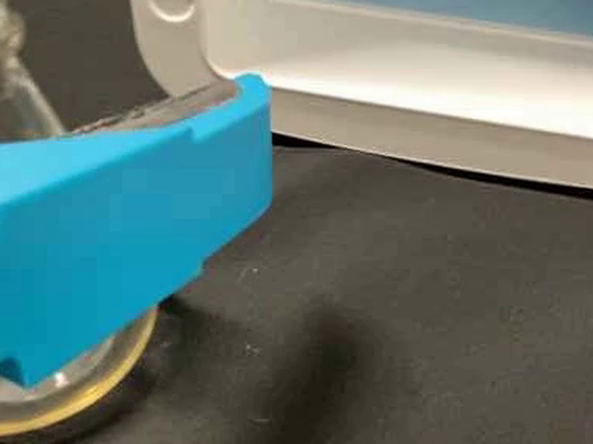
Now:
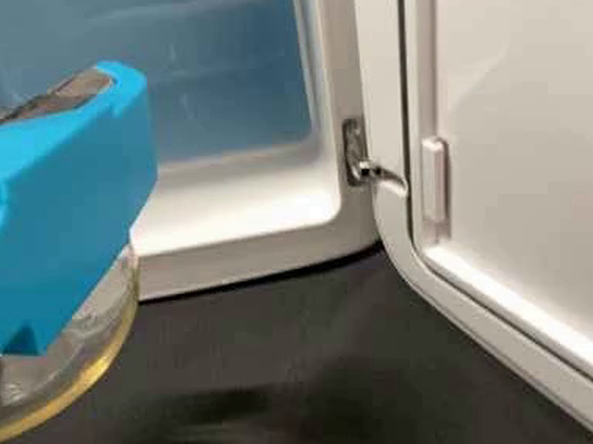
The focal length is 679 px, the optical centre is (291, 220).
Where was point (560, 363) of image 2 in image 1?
out of view
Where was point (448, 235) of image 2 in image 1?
out of view
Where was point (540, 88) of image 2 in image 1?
out of view
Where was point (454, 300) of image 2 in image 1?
out of view
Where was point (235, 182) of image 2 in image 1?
[580, 70]
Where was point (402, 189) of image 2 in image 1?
out of view
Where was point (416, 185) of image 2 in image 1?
out of view
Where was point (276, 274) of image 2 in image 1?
out of view
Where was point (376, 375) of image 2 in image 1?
out of view
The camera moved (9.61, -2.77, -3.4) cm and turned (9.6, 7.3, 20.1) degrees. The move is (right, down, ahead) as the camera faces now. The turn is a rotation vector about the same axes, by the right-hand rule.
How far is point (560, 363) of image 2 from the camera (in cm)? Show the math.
Match in image 1: out of view, so can't triangulate
Estimated depth ~ 23.3 cm
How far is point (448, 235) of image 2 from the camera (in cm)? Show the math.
Match in image 1: out of view, so can't triangulate
Estimated depth ~ 27.1 cm
